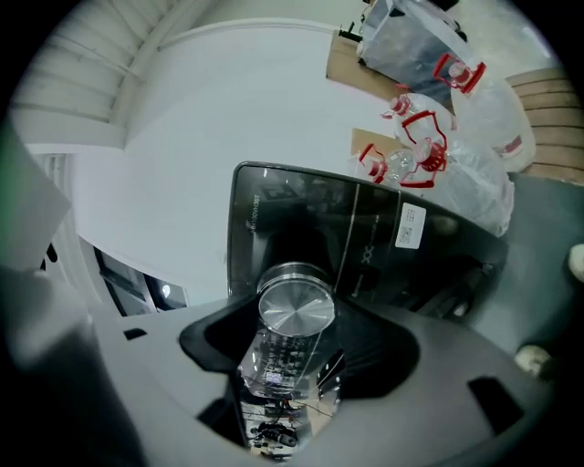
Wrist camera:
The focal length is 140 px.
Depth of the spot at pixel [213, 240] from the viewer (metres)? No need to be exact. Approx. 0.88 m.
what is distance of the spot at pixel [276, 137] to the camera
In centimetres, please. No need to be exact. Approx. 71 cm.
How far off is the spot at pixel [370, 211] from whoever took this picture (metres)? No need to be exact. Approx. 0.09 m.
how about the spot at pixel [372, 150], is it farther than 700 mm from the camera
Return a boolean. False
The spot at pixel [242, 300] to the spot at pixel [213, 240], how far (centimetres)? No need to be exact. Approx. 97 cm.
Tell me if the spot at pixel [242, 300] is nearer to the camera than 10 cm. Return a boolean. True
